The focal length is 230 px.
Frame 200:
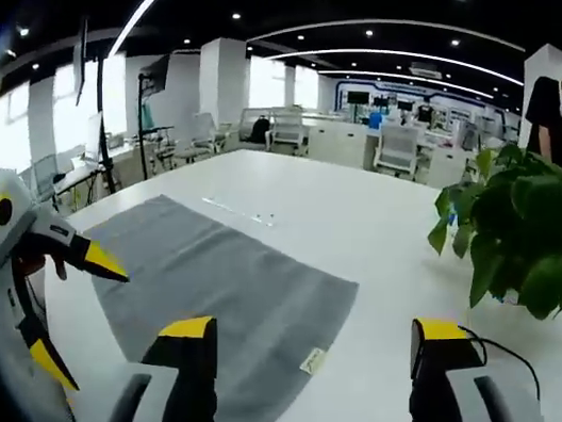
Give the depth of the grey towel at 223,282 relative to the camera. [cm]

37.4 centimetres.

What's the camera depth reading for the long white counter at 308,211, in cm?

60.9 centimetres.

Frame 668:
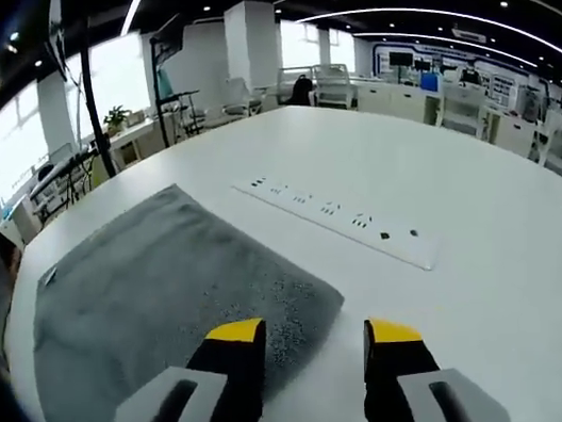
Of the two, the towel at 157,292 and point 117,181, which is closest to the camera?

The towel at 157,292.

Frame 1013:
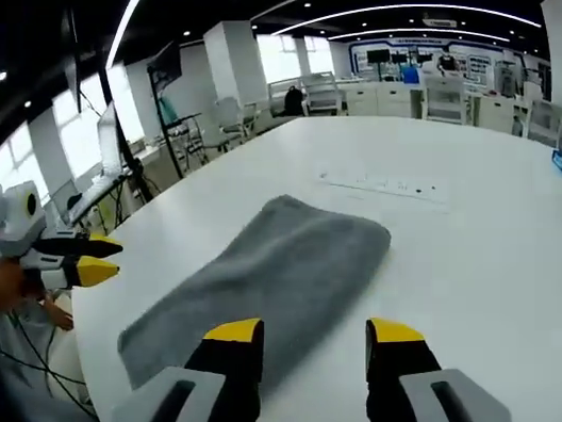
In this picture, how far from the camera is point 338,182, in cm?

43.9 centimetres.

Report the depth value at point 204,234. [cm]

40.8 centimetres.

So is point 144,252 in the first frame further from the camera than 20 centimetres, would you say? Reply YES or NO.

YES.

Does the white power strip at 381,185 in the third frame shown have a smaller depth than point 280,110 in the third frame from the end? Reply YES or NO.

YES.

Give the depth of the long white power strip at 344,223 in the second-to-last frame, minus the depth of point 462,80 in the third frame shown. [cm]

-128.8 centimetres.

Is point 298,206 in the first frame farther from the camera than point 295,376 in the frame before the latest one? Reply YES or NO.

YES.

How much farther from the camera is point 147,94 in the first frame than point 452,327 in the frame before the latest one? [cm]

158.9 centimetres.

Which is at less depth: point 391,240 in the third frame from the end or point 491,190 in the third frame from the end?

Point 491,190 in the third frame from the end.

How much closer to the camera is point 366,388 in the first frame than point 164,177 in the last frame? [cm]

218.2 centimetres.

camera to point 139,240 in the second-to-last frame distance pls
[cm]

27.2 centimetres.

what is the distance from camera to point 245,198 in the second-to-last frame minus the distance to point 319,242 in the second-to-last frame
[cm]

9.3 centimetres.

